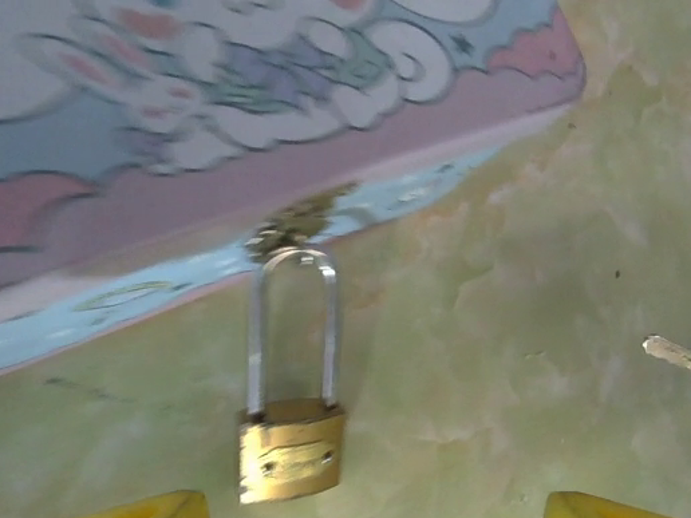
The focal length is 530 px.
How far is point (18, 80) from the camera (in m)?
0.085
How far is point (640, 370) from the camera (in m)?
0.230
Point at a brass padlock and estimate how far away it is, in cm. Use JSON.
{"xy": [291, 438], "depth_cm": 14.4}
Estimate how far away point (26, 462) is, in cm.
13.6
